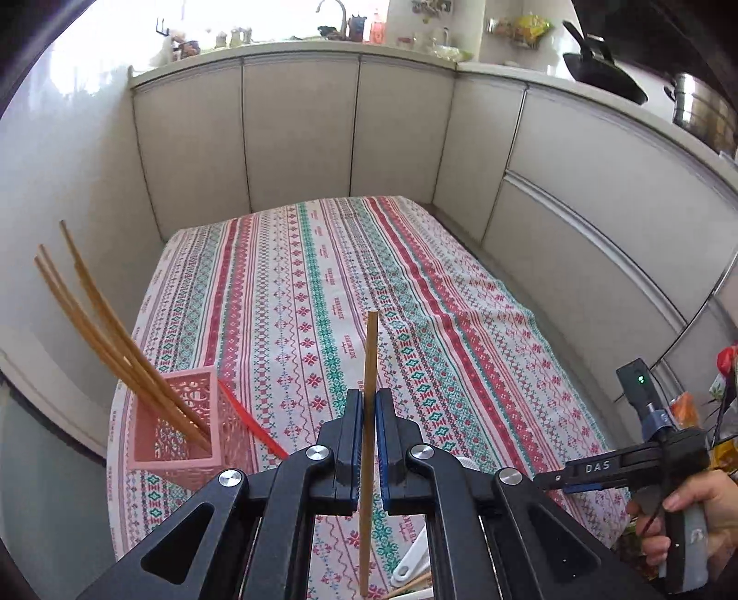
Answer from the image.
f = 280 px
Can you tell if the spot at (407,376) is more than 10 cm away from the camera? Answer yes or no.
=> Yes.
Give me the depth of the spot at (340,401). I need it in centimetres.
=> Approximately 29.5 cm.
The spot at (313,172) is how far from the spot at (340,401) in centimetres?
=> I get 96.5 cm.
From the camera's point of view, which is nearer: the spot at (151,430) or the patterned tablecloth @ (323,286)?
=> The spot at (151,430) is closest.
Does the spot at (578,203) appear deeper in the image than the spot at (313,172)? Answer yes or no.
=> No.
